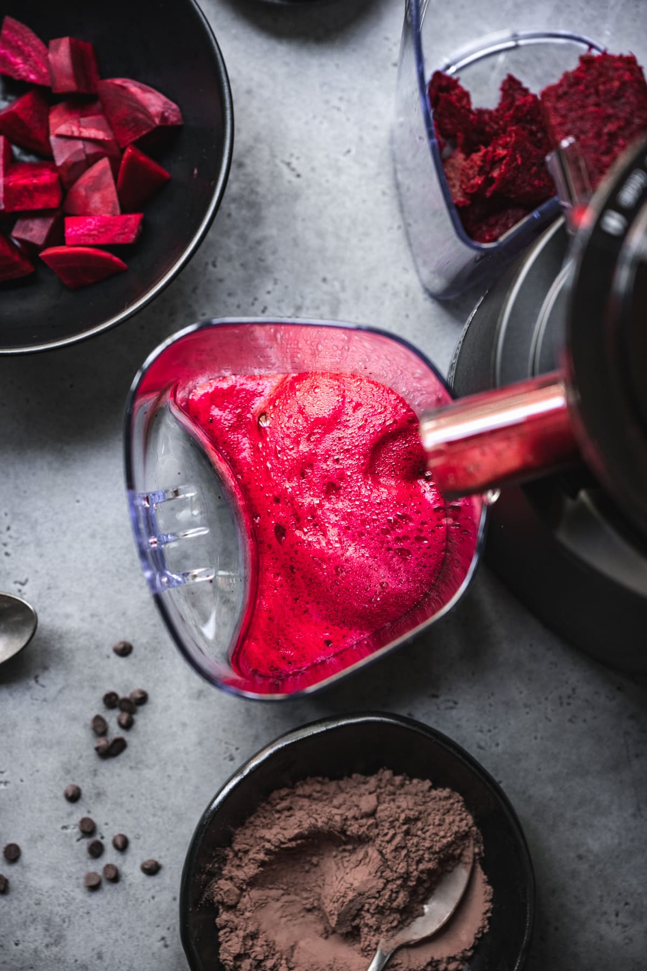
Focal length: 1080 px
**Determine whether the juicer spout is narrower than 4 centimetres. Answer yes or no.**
Yes

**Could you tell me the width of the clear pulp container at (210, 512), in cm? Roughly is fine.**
Around 13 centimetres

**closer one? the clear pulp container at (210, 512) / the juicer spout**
The juicer spout

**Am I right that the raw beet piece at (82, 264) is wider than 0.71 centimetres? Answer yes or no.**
Yes

